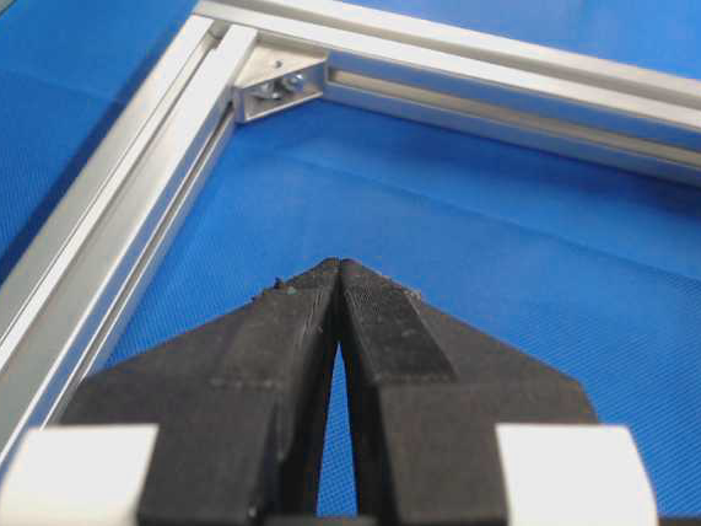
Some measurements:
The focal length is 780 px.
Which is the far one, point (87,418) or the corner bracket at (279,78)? the corner bracket at (279,78)
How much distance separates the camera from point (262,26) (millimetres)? 309 mm
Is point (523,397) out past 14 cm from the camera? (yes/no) no
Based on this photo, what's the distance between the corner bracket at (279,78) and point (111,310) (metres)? 0.115 m
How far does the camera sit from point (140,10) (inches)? 13.9 in
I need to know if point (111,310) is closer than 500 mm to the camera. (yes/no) yes
